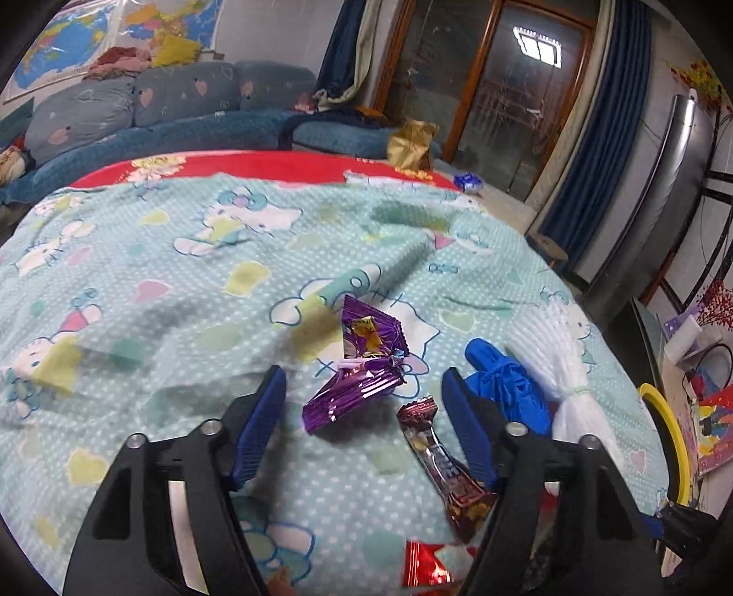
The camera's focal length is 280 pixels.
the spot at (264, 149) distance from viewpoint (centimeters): 165.5
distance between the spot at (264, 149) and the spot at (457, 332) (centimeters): 195.5
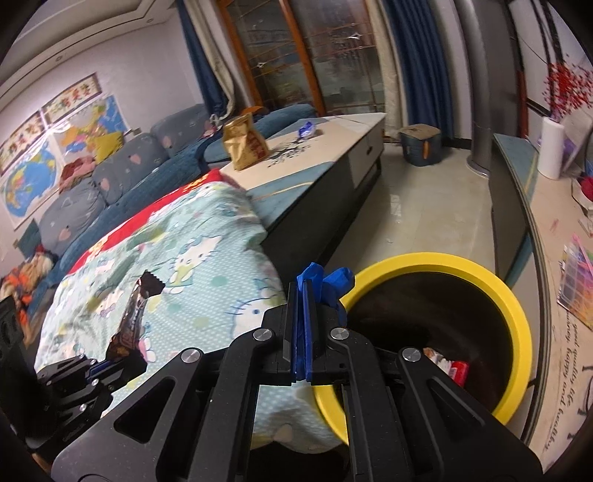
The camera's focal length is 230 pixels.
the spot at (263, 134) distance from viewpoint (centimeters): 166.6
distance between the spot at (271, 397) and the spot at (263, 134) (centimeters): 179.0
